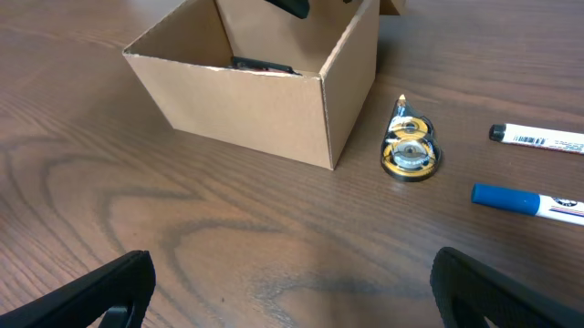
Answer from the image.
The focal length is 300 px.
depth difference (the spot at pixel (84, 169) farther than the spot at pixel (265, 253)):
9.8 centimetres
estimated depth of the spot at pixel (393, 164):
24.4 centimetres
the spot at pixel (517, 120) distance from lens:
25.9 centimetres
